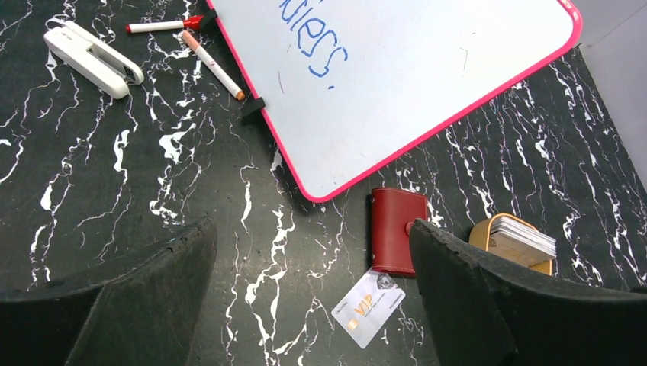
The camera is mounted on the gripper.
The white stapler @ (91, 58) appears at a camera distance of 366 mm.
The orange tray @ (481, 234) lies at roughly 429 mm from the camera.
The surface at (106, 244) is at a depth of 326 mm.
For the surface at (387, 125) versus the surface at (87, 309), the deeper object is the surface at (387, 125).
A string stretched from the orange tray @ (481, 234) to the white stapler @ (91, 58) would measure 516 mm.
Seen from the camera, the surface at (316, 14) lies at a depth of 376 mm.
Between the surface at (485, 58) and the surface at (168, 200), the one closer to the camera is the surface at (485, 58).
